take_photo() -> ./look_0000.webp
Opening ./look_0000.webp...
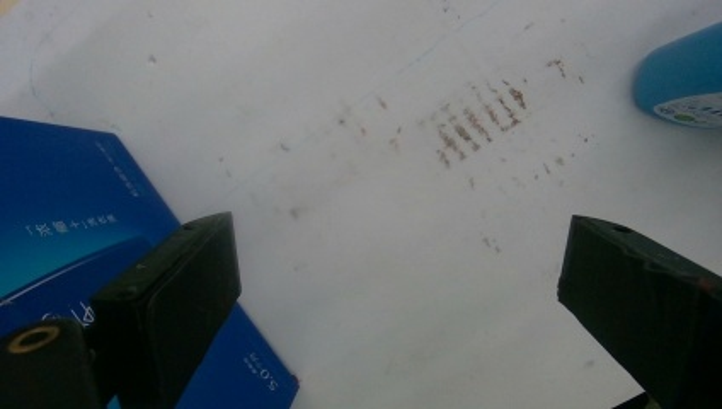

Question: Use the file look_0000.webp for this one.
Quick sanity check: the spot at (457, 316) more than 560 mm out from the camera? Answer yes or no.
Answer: No

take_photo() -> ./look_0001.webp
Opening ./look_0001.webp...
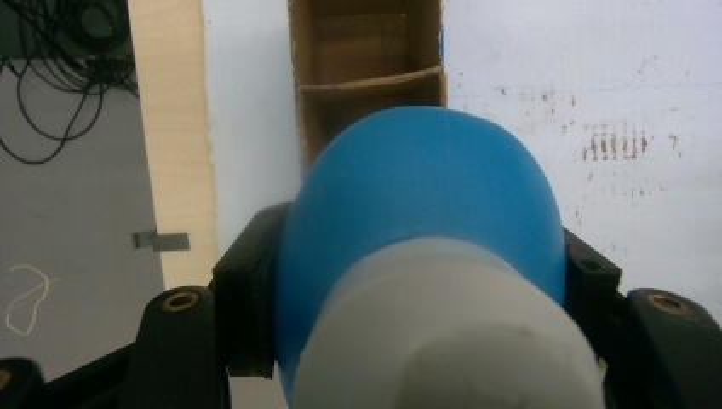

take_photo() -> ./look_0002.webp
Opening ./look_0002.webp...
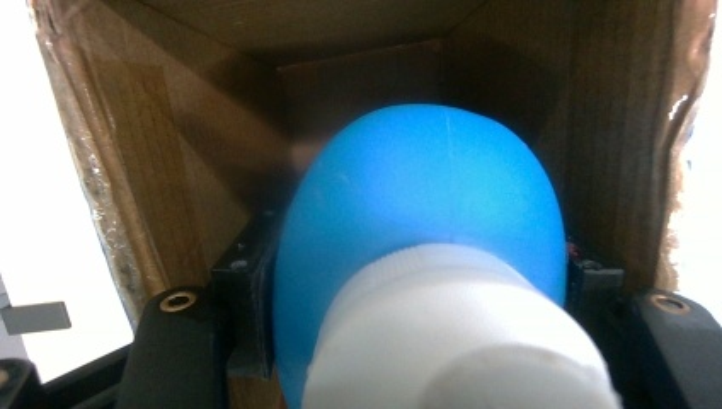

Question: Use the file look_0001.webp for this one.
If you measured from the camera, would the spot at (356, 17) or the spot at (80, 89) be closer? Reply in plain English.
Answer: When the spot at (356, 17) and the spot at (80, 89) are compared by distance to the camera, the closer is the spot at (356, 17).

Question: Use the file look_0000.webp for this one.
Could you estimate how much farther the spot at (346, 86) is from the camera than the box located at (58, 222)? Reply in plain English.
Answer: The camera's distance to the spot at (346, 86) is greater than its distance to the box located at (58, 222) by 75 mm.

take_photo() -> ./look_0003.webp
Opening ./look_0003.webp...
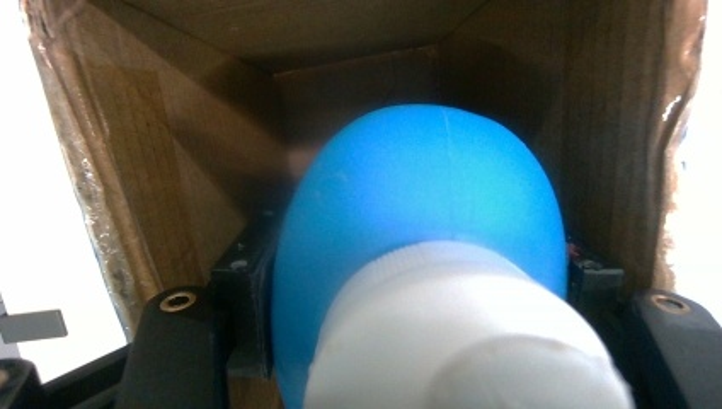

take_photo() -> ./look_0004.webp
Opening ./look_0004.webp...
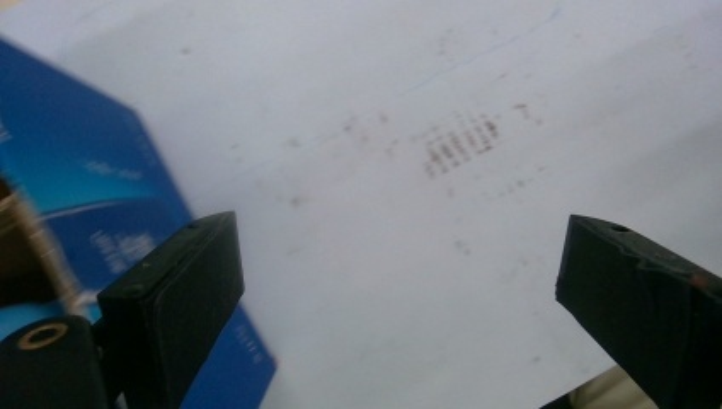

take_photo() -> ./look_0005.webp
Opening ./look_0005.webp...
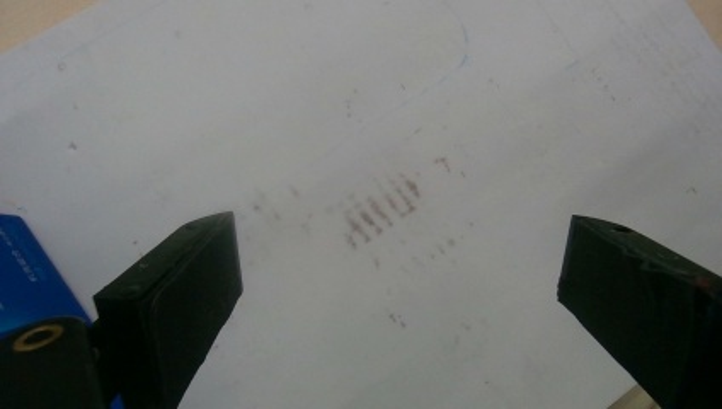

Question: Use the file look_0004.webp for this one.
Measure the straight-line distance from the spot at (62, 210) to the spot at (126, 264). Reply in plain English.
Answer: The spot at (126, 264) lies at a distance from the spot at (62, 210) of about 39 mm.

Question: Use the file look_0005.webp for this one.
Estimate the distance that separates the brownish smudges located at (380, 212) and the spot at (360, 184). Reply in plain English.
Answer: The real-world distance between the brownish smudges located at (380, 212) and the spot at (360, 184) is approximately 27 mm.

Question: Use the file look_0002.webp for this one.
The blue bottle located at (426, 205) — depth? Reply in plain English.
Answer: From where the picture was taken, the blue bottle located at (426, 205) is about 71 mm away.

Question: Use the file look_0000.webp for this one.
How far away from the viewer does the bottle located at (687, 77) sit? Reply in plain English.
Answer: Judging by eye, the bottle located at (687, 77) is 204 mm from the camera.

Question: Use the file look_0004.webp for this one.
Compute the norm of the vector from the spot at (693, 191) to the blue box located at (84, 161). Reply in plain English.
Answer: Measured in 3D, the distance from the spot at (693, 191) to the blue box located at (84, 161) is 471 mm.

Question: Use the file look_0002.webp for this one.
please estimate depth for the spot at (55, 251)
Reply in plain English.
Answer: The image puts the spot at (55, 251) at a depth of 252 mm.

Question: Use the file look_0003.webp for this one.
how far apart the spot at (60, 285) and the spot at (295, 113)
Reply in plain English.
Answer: The direct distance between the spot at (60, 285) and the spot at (295, 113) works out to 207 mm.

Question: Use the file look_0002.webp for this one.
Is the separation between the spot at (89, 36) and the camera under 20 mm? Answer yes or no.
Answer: No

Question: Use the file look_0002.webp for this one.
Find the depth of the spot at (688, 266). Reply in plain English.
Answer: In camera coordinates, the spot at (688, 266) has a depth of 243 mm.

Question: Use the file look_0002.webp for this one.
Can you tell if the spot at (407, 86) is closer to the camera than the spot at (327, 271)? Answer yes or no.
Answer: No

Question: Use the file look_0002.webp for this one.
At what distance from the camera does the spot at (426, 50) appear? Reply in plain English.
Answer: The estimated depth of the spot at (426, 50) from the camera is 207 mm.

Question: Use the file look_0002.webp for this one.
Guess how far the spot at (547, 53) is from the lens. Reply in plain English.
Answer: Along the camera's viewing axis, the spot at (547, 53) is 97 mm out.

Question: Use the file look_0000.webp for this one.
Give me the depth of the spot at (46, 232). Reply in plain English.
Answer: Judging by eye, the spot at (46, 232) is 181 mm from the camera.

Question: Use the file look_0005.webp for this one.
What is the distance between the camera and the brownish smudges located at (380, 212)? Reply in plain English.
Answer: The brownish smudges located at (380, 212) sit 299 mm from the camera.

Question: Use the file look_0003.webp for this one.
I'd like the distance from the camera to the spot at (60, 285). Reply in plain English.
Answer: The spot at (60, 285) lies at roughly 255 mm from the camera.

